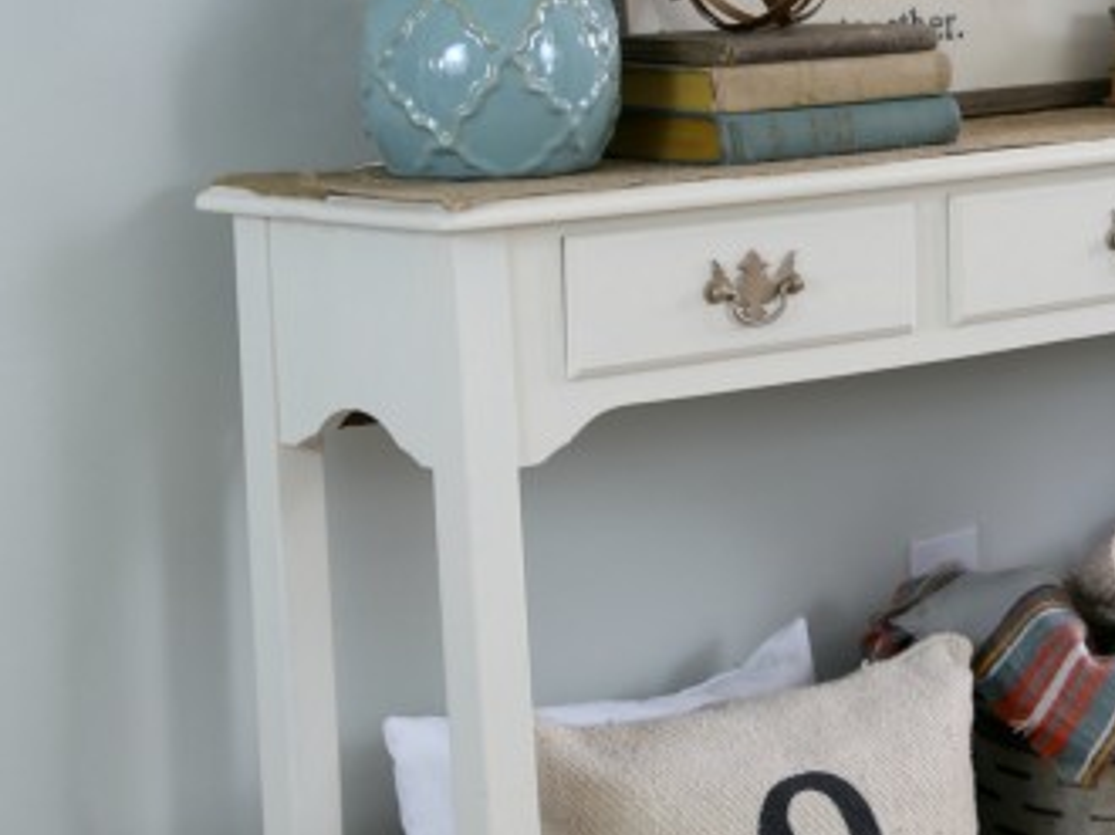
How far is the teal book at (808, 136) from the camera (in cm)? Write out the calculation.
Endpoints: (614, 139), (959, 126)
True span ≈ 24.2 cm
Span in pixels = sqrt((959 - 614)^2 + (139 - 126)^2) = 345 px
Focal length ≈ 3110 px
Depth = focal length * true span / span in pixels = 3110 * 24.2 / 345 = 218.2 cm
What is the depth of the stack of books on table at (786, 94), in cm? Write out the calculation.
Endpoints: (622, 105), (952, 81)
True span ≈ 23.3 cm
Span in pixels = sqrt((952 - 622)^2 + (105 - 81)^2) = 331 px
Depth = focal length * true span / span in pixels = 3110 * 23.3 / 331 = 218.9 cm
